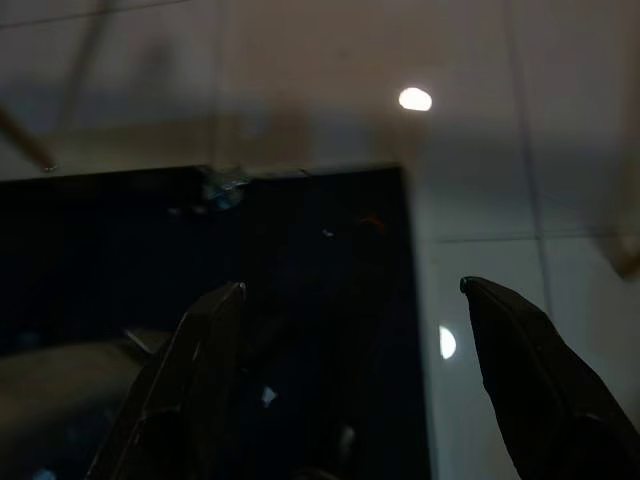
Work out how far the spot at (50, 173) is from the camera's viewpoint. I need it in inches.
It's 35.0 in away.
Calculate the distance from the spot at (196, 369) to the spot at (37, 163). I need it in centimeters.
The distance is about 103.3 cm.
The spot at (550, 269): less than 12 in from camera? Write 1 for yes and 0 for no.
0
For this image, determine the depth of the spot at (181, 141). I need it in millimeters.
About 808 mm.
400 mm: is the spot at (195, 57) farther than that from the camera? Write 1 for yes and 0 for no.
1
